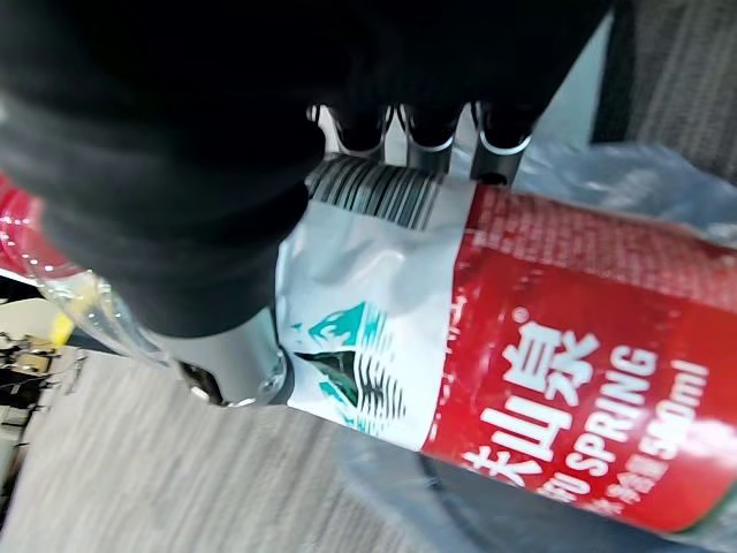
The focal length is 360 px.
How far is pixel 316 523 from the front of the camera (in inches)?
21.36

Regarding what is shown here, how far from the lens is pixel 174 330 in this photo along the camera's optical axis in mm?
67

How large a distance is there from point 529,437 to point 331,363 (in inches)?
1.87

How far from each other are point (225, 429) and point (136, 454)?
1.476 feet

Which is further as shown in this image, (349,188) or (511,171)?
(511,171)

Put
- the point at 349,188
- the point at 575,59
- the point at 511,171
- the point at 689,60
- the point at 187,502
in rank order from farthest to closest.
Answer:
the point at 187,502
the point at 689,60
the point at 511,171
the point at 349,188
the point at 575,59

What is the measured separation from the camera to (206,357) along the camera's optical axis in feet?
0.242

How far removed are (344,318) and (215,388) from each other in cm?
3.3

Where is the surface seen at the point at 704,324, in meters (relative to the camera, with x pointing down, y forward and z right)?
(0.006, 0.072, 0.070)

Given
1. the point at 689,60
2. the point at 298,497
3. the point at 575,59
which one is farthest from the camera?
the point at 298,497

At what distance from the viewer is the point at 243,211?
5.3 cm

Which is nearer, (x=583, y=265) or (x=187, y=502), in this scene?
(x=583, y=265)

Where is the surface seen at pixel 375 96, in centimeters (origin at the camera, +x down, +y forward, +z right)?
(-3.4, 6.3, 0.4)

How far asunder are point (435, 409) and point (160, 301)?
0.063 meters

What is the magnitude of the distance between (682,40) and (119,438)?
63.00 inches

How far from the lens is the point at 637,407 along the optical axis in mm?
71

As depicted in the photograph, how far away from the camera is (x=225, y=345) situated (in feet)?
0.238

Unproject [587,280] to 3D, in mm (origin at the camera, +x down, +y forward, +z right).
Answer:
(-2, 75, 49)

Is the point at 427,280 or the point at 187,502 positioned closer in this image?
the point at 427,280

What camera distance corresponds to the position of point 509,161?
122mm

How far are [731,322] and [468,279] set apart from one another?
0.171 feet

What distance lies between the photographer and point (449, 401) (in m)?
0.082

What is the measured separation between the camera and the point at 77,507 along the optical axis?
119.9 cm
